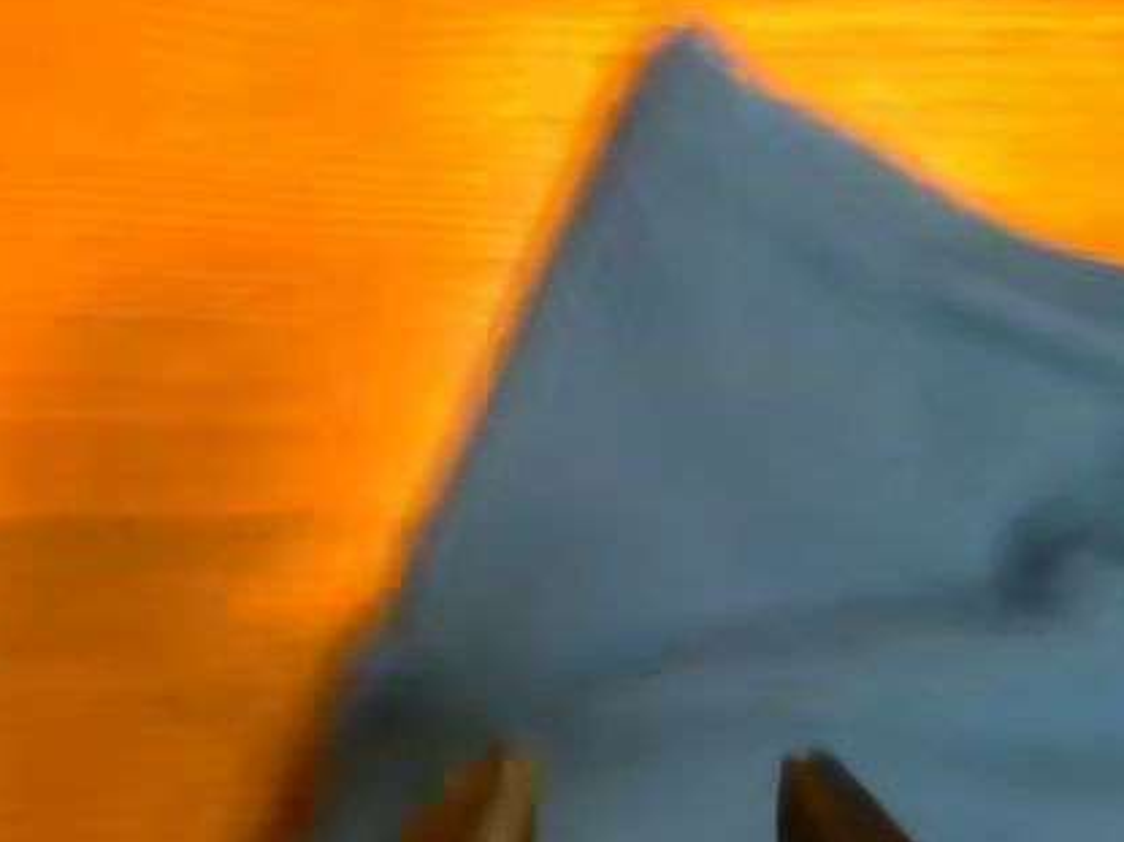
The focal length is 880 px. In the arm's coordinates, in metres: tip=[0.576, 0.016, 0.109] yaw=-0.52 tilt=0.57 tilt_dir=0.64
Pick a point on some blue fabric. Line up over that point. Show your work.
Blue fabric: pixel (878, 442)
Where the gripper would land: (542, 643)
Gap right in the picture ≈ 0.086 m
Gap up in the picture ≈ 0.049 m
Picture right, in the arm's axes = (cos(yaw), sin(yaw)) = (cos(-0.52), sin(-0.52)) = (0.868, -0.497)
Picture up, in the arm's axes = (-sin(yaw), cos(yaw)) = (0.497, 0.868)
Move = gap right * picture right + gap up * picture up = 0.086 * (0.868, -0.497) + 0.049 * (0.497, 0.868) = (0.099, 0.000) m
Target = tip + move = (0.576, 0.016) + (0.099, 0.000) = (0.675, 0.016) m
Length of the move = sqrt(0.099^2 + 0.000^2) = 0.099 m
Lined up to begin with (within 0.02 m)? 0.099 >= 0.02, so no
